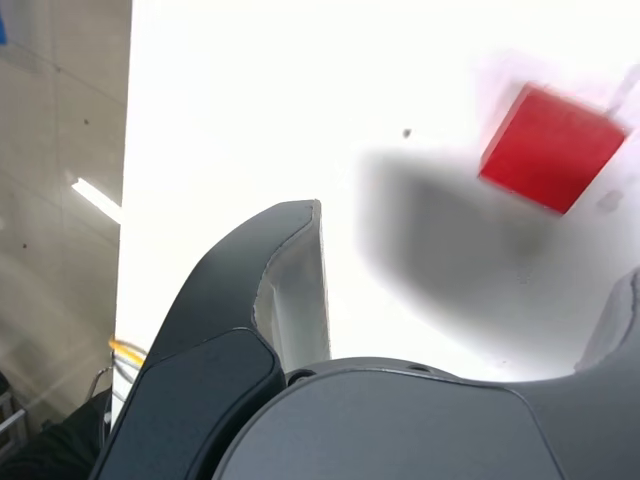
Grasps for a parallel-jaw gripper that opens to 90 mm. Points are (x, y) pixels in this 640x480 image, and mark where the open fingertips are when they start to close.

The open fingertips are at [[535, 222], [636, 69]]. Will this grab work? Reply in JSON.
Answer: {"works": true}

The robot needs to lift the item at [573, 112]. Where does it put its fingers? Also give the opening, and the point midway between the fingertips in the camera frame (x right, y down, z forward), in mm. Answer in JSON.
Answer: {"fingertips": [[479, 113], [608, 168]], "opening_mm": 63, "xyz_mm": [107, -48, 184]}

